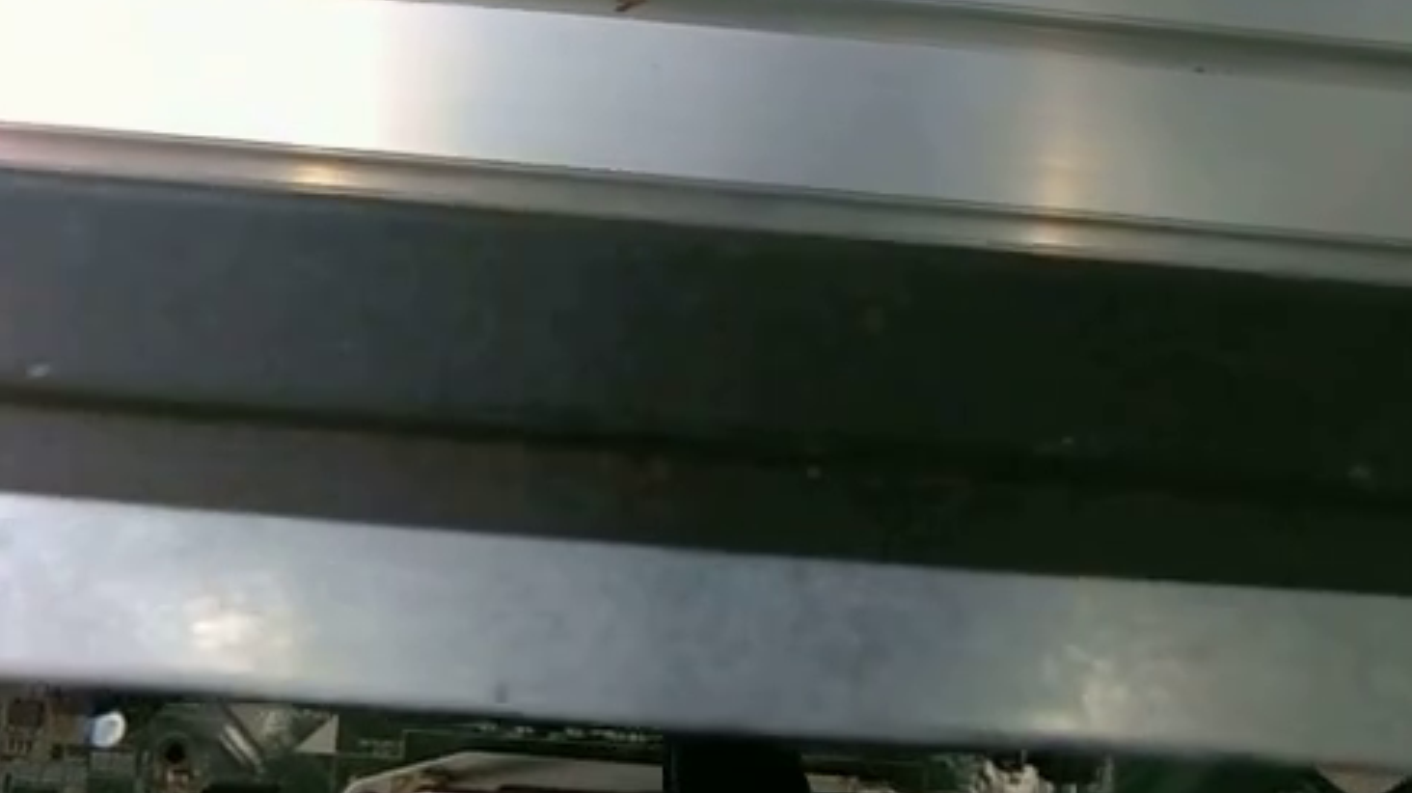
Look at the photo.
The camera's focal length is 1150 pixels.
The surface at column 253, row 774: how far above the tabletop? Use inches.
1.1 in

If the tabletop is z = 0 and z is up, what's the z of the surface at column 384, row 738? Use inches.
1.1 in

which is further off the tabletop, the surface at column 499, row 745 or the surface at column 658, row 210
the surface at column 499, row 745

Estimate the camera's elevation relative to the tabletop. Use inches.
8.6 in

